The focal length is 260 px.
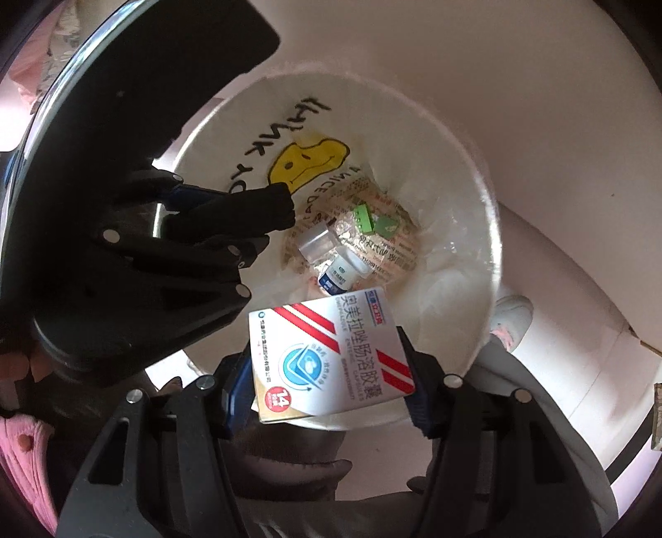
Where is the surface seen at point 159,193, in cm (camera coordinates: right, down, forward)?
(-9.6, -4.4, 11.6)

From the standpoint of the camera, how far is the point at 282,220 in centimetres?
15.5

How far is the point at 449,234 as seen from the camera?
17.6 cm

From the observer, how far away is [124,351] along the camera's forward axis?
4.8 centimetres

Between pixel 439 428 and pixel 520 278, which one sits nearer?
pixel 439 428

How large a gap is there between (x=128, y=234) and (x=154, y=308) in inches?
1.31

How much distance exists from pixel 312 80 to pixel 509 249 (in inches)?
15.19

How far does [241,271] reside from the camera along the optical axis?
29.1cm

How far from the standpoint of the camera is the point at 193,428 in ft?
0.176

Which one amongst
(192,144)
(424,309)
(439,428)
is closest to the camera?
(439,428)

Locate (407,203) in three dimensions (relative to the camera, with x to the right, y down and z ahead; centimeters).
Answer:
(8.7, -7.5, 26.4)

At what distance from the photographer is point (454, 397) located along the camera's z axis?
0.066 metres

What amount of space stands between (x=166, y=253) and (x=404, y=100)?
0.137 meters

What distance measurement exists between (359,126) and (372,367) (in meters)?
0.180

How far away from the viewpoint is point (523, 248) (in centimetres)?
33.5

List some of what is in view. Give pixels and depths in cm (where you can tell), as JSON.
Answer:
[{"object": "clear plastic cap", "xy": [317, 242]}, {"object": "small green plastic connector", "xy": [362, 217], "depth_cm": 39.2}, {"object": "blue label", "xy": [341, 275], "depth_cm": 39.6}]

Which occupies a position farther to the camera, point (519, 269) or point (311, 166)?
point (519, 269)

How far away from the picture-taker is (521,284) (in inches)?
13.57
